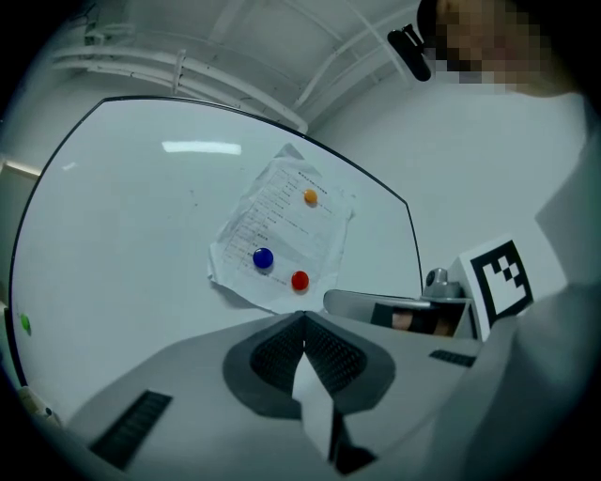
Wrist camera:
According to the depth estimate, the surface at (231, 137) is 23.0 cm from the camera.
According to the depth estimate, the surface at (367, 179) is 43.6 cm from the camera.
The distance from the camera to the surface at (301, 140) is 32.8 cm.
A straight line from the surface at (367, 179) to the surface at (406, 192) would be 58.3 cm long.
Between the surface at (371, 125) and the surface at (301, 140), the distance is 131.5 cm.
